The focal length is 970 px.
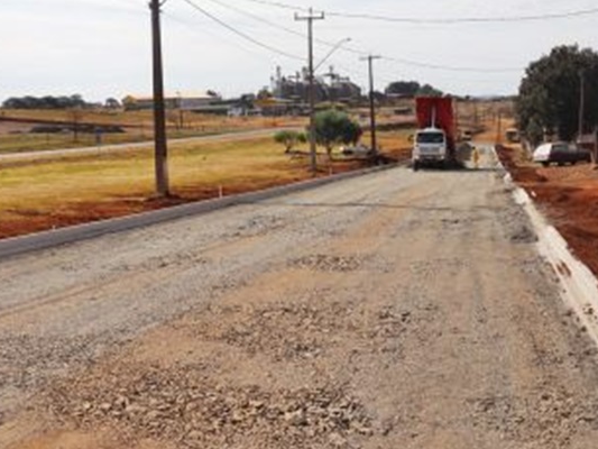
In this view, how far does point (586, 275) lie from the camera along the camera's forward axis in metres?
14.2

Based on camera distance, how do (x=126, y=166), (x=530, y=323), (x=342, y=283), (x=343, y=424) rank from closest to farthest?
(x=343, y=424)
(x=530, y=323)
(x=342, y=283)
(x=126, y=166)

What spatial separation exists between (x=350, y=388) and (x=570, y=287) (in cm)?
661

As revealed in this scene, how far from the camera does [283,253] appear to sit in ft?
59.6

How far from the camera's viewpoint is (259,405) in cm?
804

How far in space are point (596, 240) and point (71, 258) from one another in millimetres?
9958

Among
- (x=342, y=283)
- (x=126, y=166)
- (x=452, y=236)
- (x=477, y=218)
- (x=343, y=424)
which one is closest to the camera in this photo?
(x=343, y=424)

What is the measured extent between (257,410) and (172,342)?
2.74 m

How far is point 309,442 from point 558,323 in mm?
5320

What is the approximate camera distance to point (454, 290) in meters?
13.8

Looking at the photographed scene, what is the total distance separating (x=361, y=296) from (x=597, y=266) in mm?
4218

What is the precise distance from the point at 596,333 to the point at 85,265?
9337 millimetres

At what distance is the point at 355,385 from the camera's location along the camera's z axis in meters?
8.64

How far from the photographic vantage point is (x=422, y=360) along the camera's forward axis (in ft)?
31.3

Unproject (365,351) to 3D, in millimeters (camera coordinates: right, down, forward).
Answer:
(678, 1305, 9936)

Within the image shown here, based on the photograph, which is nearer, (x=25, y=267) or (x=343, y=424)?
(x=343, y=424)

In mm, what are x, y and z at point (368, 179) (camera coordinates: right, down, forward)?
(3468, -2266, 48347)

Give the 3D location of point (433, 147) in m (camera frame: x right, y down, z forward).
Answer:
(7.75, -4.43, 55.71)

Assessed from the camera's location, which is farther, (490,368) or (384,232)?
(384,232)

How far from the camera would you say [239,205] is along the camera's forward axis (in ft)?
101

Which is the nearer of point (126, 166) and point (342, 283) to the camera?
point (342, 283)

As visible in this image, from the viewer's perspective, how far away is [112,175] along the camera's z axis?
1835 inches

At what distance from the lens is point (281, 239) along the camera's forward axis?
809 inches
